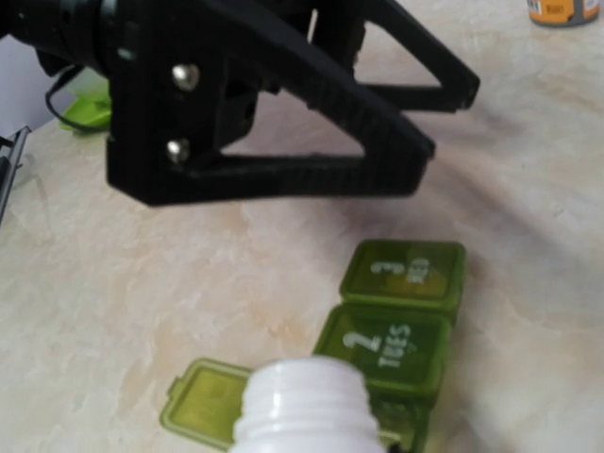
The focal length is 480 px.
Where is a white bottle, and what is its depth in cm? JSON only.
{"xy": [305, 405], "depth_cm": 8.3}
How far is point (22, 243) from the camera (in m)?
0.342
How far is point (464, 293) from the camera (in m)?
0.173
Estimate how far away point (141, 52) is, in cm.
11.0
